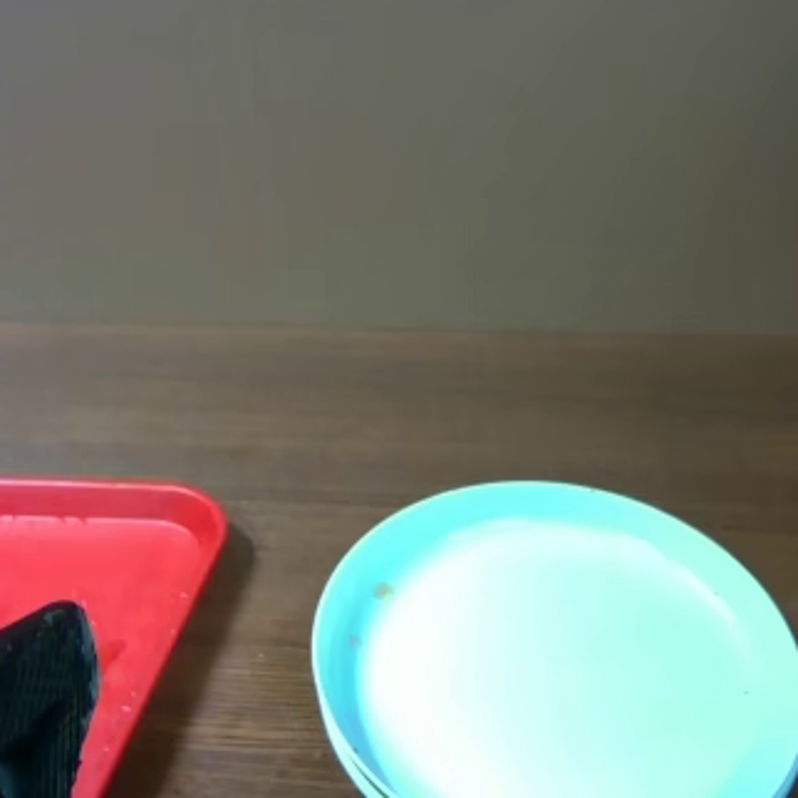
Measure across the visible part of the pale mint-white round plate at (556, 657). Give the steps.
Physical size: about 18.7 cm
Edge pixels: (313, 639), (794, 639)
Size in pixels = 794 - 313 = 481 px
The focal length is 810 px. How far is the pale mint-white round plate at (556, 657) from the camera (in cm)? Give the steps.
Distance = focal length * physical size / size in pixels = 810 * 18.7 / 481 = 31.5 cm
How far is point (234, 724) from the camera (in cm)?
30.2
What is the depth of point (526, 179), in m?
0.587
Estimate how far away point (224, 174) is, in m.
0.593
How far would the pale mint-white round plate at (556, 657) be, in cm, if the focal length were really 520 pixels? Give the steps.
Distance = focal length * physical size / size in pixels = 520 * 18.7 / 481 = 20.2 cm
